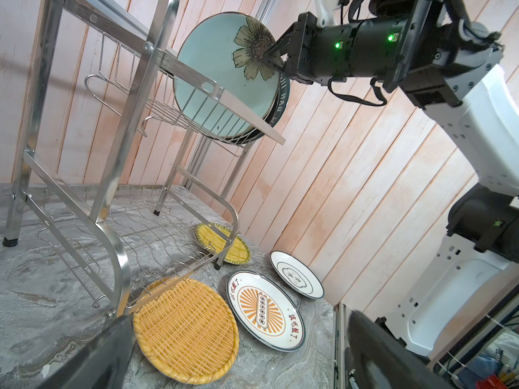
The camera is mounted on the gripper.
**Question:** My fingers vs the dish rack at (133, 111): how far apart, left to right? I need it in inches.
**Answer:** Left by 3.9in

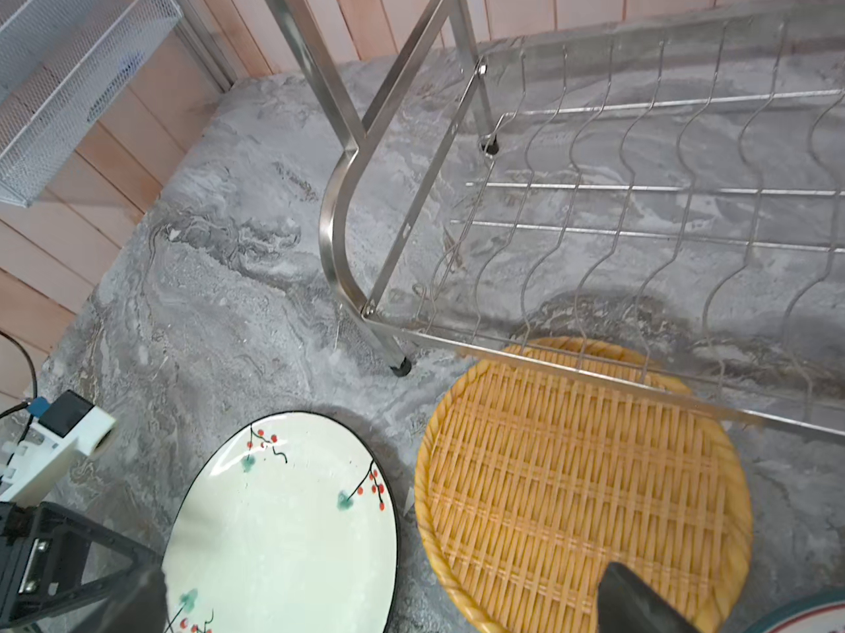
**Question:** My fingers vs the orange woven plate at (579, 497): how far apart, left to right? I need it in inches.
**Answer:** Right by 4.8in

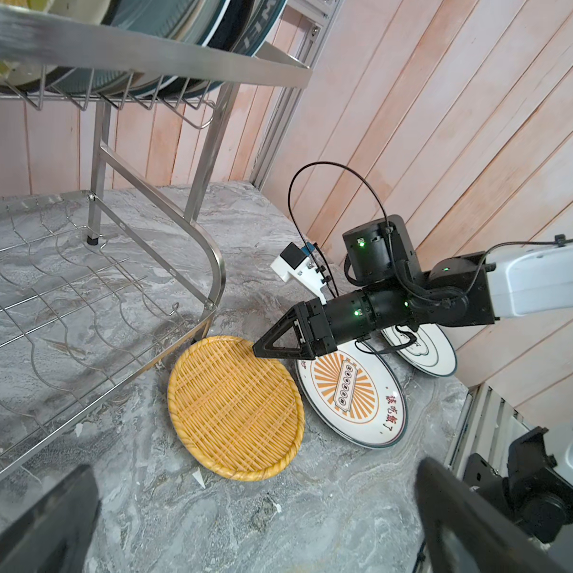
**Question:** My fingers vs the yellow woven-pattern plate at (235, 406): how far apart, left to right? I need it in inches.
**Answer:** Left by 0.8in

